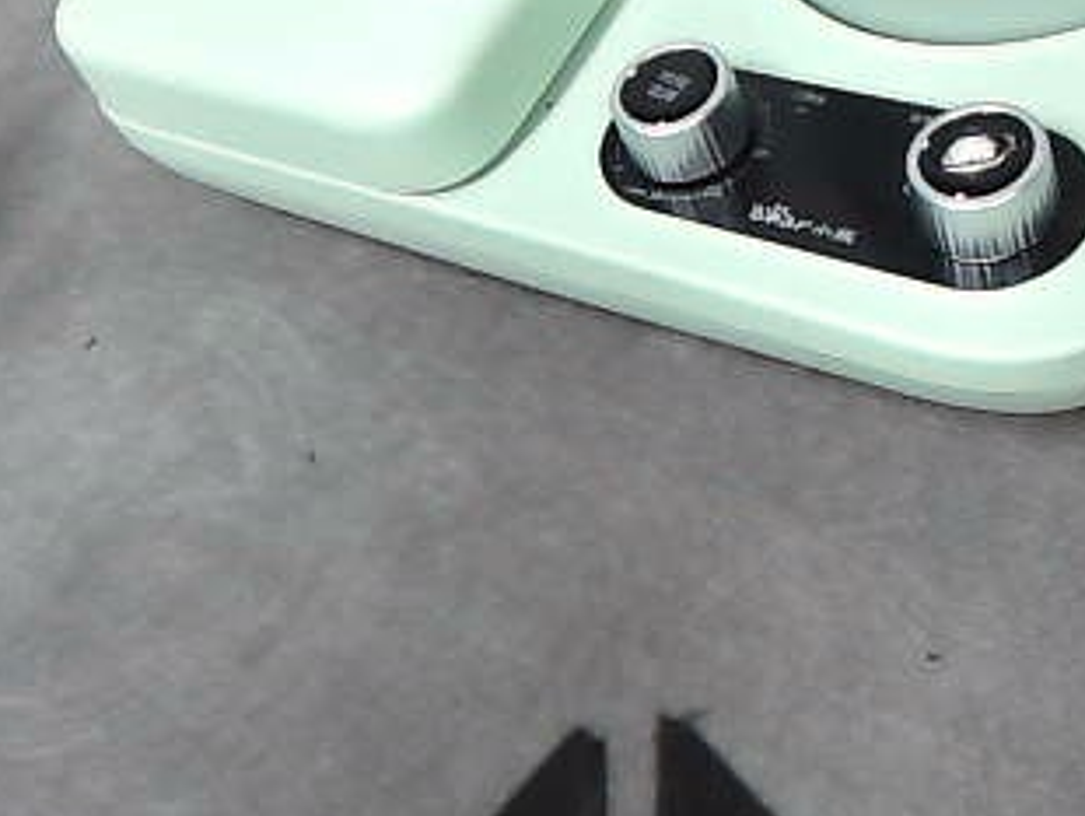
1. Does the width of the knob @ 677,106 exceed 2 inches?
No.
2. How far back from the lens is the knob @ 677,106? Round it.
Looks like 16 inches.
